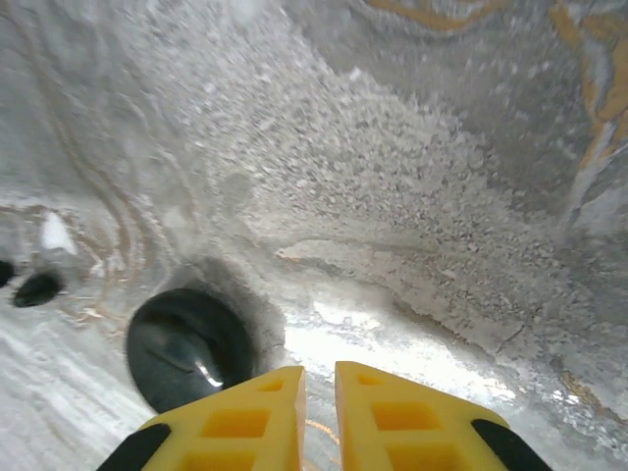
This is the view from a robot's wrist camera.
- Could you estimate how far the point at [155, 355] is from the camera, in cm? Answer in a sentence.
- It's 12.5 cm away.
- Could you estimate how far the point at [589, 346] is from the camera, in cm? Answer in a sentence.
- It's 9.2 cm away.
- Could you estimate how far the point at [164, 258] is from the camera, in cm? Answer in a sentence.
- It's 14.2 cm away.
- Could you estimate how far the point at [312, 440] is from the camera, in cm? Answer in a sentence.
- It's 13.2 cm away.
